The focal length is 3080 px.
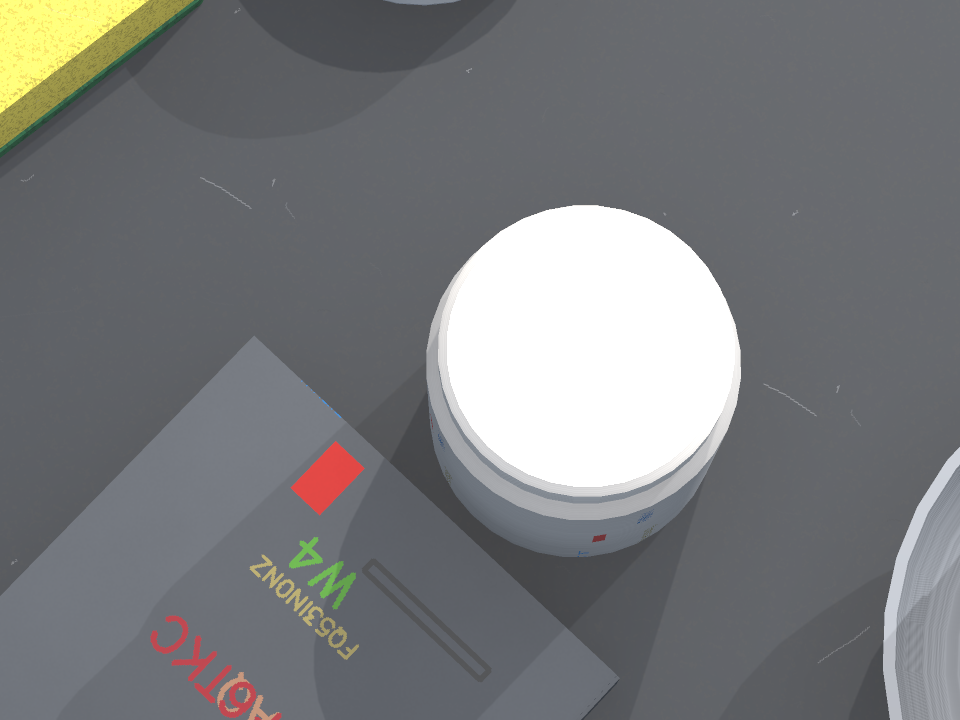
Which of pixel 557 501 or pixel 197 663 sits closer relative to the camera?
pixel 557 501

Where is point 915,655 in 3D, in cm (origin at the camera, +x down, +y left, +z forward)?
(7.4, -10.9, 76.9)

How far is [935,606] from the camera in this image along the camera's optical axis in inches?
30.59

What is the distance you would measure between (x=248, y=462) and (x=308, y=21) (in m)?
0.124

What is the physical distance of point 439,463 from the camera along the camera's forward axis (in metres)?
0.798

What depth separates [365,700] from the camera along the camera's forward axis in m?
0.776

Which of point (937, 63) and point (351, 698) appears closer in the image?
point (351, 698)

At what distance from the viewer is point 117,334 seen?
2.663ft

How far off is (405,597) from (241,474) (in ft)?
0.172

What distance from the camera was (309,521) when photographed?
785 mm

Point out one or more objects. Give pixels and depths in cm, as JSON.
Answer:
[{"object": "jar", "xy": [580, 380], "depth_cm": 71.3}]

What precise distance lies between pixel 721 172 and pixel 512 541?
11.5cm

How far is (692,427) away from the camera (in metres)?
0.711

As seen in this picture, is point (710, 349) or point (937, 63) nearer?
point (710, 349)

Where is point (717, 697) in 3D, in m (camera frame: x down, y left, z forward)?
(0.087, -0.061, 0.794)

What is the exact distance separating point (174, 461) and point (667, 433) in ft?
0.472

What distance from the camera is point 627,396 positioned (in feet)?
2.336

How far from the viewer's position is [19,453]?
31.72 inches
